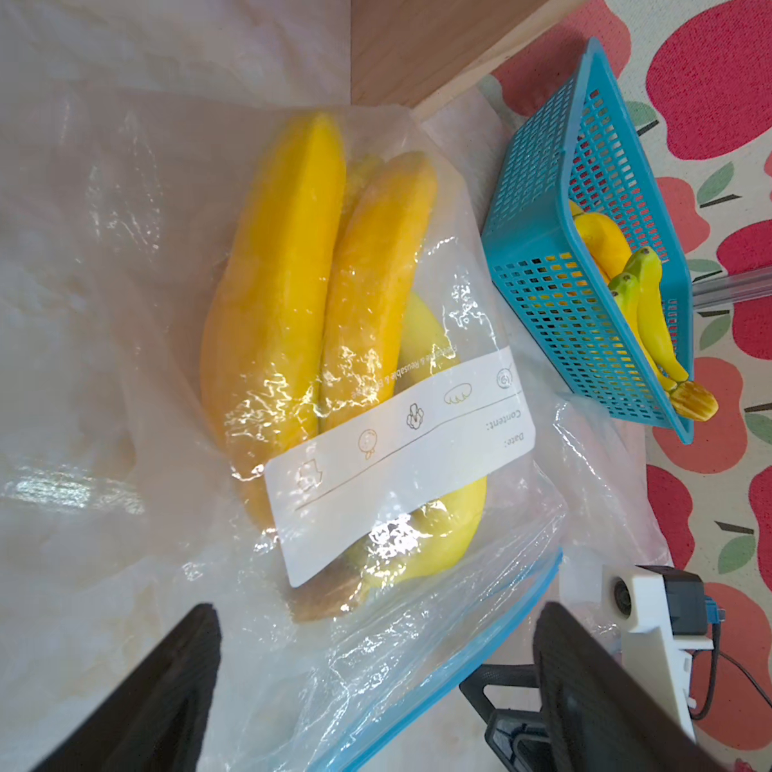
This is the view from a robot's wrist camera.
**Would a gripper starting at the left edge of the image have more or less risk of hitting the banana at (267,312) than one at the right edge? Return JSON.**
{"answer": "more"}

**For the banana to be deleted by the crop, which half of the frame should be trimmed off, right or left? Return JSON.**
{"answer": "left"}

